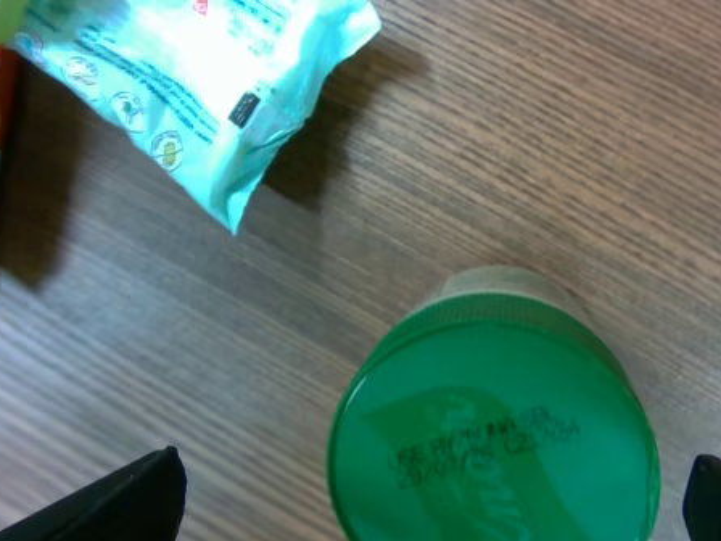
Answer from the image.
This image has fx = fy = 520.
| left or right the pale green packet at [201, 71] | left |
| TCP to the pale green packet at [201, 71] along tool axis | 4 inches |
